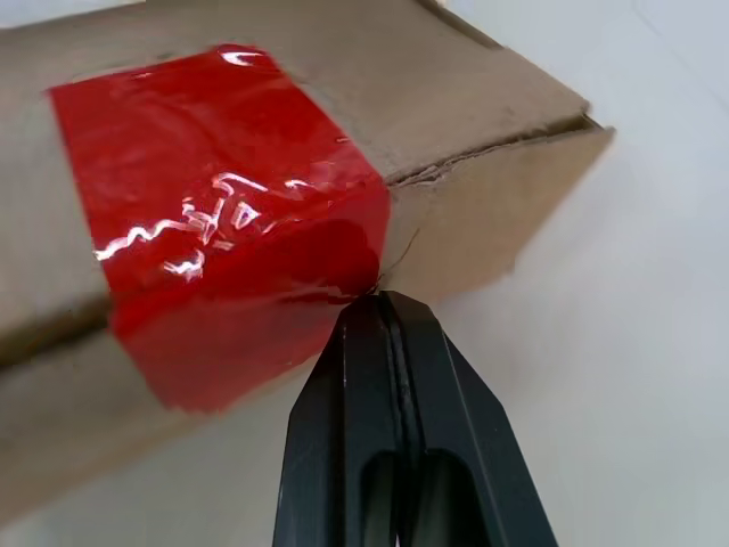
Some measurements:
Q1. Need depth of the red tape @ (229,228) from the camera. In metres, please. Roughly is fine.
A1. 0.07 metres.

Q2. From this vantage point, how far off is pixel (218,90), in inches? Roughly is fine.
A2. 4 inches.

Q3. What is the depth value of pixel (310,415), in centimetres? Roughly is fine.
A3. 6 centimetres.

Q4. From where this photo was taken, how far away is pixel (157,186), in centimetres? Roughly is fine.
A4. 7 centimetres.

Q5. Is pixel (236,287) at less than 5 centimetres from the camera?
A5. No.

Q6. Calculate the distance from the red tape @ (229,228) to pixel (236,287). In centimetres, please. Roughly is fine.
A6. 1 centimetre.

